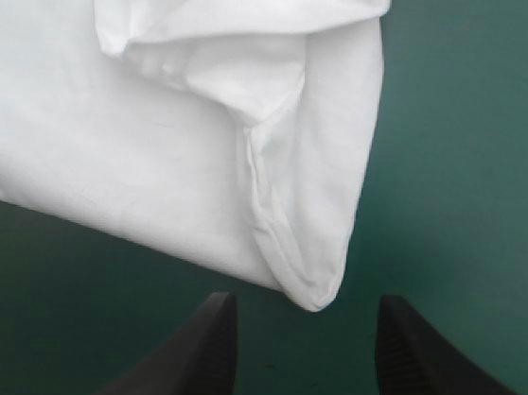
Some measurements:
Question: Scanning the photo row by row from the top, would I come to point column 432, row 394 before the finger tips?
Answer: no

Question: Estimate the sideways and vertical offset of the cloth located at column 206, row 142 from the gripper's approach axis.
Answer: 39 millimetres to the left, then 31 millimetres up

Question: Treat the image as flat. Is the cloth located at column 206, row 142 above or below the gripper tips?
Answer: above

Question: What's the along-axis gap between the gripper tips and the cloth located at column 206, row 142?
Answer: about 80 millimetres

